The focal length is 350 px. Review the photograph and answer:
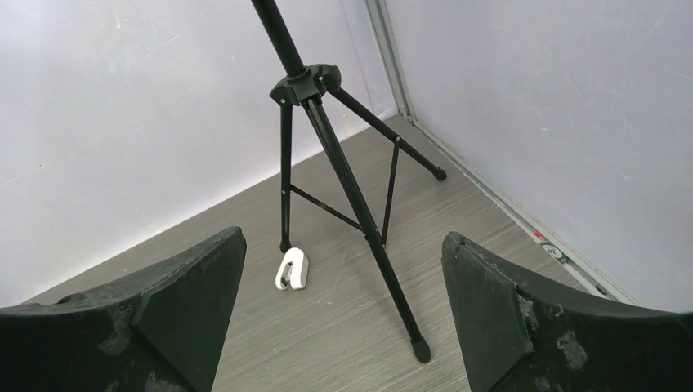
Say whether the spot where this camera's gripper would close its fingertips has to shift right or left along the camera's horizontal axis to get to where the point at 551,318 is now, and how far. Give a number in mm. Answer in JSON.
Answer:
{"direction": "right", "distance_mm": 43}

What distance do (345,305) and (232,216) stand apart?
0.360m

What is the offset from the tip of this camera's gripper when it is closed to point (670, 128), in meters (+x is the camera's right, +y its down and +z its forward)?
(0.251, -0.070, 0.120)

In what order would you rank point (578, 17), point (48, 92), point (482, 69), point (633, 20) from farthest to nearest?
point (48, 92), point (482, 69), point (578, 17), point (633, 20)

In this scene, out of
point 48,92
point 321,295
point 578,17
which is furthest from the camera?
point 48,92

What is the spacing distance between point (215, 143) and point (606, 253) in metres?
0.690

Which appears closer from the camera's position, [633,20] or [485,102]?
[633,20]

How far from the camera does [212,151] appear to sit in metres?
0.748

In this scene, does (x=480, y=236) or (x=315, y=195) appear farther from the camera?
(x=315, y=195)

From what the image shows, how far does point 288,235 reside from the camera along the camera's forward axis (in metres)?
0.570

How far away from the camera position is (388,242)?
53.8 cm

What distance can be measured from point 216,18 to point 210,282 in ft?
2.110

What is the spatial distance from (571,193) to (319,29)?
527 millimetres

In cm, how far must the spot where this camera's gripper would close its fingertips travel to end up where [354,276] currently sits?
37.9

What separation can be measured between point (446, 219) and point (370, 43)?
0.412 m

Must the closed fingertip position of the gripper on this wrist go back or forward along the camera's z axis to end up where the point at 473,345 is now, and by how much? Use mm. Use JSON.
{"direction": "back", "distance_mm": 39}

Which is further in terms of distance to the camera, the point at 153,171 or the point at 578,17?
the point at 153,171

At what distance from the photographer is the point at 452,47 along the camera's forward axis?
51.4cm

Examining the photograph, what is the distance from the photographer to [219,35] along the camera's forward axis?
2.090ft

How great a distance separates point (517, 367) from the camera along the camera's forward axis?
83 millimetres

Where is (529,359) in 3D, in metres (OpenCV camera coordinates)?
(0.040, 0.036, 0.077)

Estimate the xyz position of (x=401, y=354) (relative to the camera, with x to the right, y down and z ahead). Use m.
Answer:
(0.062, 0.184, 0.410)

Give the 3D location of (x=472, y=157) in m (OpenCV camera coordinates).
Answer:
(0.210, -0.068, 0.597)

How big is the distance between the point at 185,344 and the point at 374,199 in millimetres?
532

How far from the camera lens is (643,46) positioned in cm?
26.0

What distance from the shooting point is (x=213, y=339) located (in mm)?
115

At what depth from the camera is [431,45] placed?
574 mm
